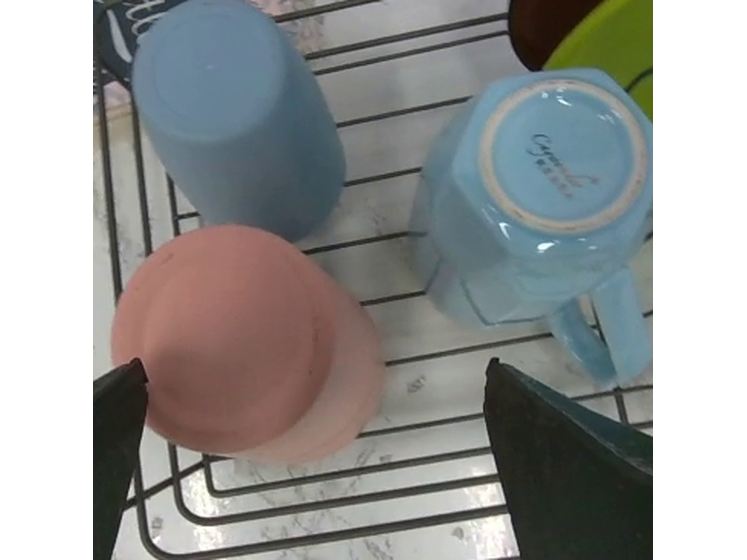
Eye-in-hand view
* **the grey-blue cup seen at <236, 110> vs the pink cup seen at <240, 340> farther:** the grey-blue cup
